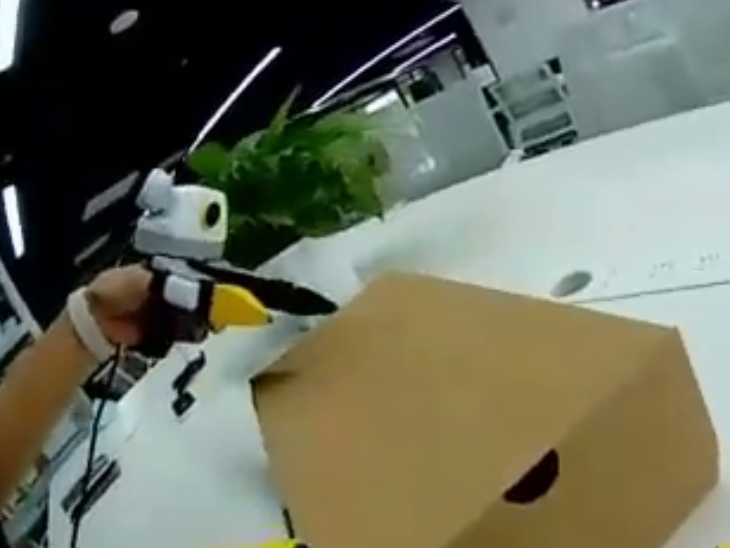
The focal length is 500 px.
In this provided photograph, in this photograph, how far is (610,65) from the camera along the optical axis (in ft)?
2.858

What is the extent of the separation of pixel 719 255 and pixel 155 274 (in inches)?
17.31

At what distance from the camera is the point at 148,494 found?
59.1 centimetres

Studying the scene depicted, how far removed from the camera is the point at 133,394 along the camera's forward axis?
1351 mm

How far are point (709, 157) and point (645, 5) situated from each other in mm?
515

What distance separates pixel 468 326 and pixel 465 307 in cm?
2.4

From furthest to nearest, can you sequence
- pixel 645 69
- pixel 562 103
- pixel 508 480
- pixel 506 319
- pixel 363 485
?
pixel 562 103
pixel 645 69
pixel 506 319
pixel 363 485
pixel 508 480

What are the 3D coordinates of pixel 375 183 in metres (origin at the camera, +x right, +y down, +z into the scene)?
(0.013, -0.137, 0.756)

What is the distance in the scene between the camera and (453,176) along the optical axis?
1815 mm

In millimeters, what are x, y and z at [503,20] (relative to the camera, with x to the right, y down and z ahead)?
(1301, -2727, 4656)

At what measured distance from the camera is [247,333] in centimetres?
104.5

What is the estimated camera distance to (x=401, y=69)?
5.291 meters

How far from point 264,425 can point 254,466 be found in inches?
8.51

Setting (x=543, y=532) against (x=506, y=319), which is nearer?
(x=543, y=532)

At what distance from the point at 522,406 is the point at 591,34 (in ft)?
3.285

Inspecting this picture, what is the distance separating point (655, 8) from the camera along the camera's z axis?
2.521 ft

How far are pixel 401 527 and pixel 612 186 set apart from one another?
57.0cm

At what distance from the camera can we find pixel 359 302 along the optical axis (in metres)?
0.401

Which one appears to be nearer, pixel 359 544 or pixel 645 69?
pixel 359 544

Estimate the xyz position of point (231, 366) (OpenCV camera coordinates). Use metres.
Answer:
(-0.253, 0.163, 0.893)

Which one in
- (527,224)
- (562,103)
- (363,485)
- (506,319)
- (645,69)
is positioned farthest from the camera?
(562,103)

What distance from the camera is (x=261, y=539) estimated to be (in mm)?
350

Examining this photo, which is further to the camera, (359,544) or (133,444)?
(133,444)
